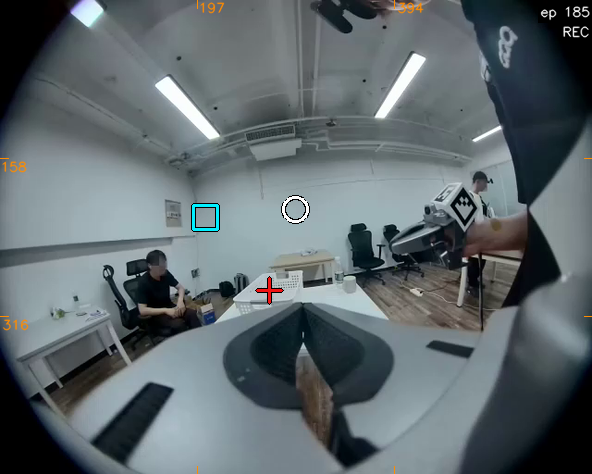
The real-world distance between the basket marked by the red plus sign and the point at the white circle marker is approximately 7.6ft.
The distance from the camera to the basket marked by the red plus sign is 2.7ft.
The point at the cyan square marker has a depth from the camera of 9.9ft.
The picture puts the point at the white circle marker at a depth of 9.7ft.
